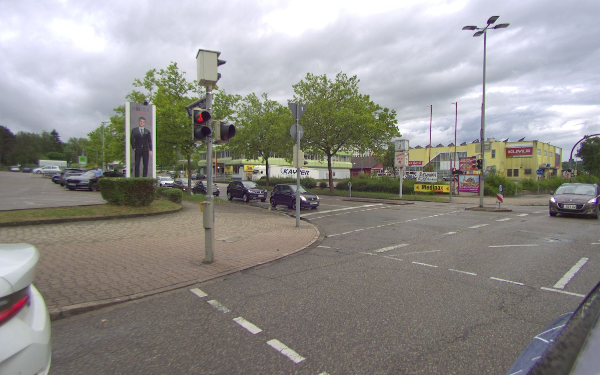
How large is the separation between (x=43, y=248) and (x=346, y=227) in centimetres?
890

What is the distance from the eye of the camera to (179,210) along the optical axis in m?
14.9

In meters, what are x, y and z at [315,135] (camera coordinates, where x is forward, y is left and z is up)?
(30.38, -1.92, 4.54)

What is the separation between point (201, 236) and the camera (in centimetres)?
844

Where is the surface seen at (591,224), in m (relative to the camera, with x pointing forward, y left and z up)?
(11.72, -11.17, -1.46)

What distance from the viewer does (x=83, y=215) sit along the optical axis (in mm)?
9801

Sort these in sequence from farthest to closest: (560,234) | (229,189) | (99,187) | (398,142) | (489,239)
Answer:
(398,142) → (229,189) → (99,187) → (560,234) → (489,239)

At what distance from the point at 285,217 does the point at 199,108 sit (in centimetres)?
982

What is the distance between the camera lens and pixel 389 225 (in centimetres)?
1193

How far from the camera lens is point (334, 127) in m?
28.8

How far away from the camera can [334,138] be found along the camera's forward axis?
2888cm

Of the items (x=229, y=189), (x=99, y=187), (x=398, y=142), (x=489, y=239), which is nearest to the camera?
(x=489, y=239)

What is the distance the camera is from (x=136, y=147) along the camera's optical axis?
17.8 m

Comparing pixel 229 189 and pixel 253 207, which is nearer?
pixel 253 207

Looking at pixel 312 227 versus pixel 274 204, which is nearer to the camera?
pixel 312 227

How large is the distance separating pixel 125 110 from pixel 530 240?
19.0 m

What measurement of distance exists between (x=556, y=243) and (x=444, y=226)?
373cm

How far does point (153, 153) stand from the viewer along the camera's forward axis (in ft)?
74.2

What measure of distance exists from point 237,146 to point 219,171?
110ft

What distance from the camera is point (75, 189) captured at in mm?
21894

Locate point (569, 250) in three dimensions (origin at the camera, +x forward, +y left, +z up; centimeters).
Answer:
(717, -633, -148)

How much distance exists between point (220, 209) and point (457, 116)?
25.6 meters

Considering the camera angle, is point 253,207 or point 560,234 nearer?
point 560,234
